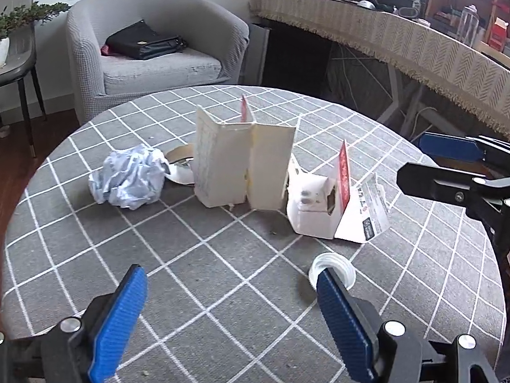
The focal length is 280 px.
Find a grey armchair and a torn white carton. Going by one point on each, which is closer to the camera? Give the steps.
Grey armchair: at (104, 82), depth ≈ 85.7 cm
Torn white carton: at (244, 159), depth ≈ 18.5 cm
Compare the depths: 18.5 < 85.7
Answer: torn white carton
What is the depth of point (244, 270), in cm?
17.6
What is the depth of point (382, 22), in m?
0.735
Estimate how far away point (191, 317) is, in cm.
14.8
